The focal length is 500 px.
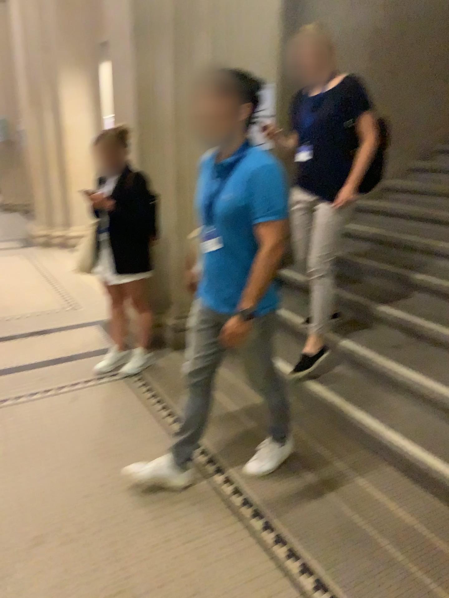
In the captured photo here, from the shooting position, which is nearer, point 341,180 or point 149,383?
point 341,180

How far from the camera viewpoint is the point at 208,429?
8.27ft

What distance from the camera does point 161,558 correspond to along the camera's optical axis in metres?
1.79

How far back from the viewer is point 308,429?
2.56 meters

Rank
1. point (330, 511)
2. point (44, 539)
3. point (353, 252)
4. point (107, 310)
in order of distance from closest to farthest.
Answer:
point (44, 539)
point (330, 511)
point (353, 252)
point (107, 310)

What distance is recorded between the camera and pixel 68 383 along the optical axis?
10.1 feet

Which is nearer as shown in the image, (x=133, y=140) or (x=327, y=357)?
(x=327, y=357)

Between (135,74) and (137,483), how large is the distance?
2607 mm

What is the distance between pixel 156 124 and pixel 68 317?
1808 mm

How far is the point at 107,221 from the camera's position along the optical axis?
292cm

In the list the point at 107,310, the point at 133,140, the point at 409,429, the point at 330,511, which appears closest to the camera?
the point at 330,511

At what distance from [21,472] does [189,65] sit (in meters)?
2.59

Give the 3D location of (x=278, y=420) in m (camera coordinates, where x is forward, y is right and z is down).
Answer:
(2.39, 0.26, 0.62)

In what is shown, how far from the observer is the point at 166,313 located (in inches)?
132

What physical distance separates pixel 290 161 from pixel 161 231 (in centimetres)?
103

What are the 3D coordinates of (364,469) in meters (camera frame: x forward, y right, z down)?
(2.30, 0.66, 0.82)

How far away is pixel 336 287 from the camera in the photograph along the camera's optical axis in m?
3.54

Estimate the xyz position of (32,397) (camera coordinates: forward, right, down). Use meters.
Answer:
(2.91, -1.12, 0.61)

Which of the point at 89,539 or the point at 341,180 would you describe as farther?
the point at 341,180

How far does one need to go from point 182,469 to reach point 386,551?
2.90 ft

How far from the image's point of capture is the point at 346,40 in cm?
407

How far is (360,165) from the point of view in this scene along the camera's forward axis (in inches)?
107

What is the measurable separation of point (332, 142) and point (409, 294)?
110cm
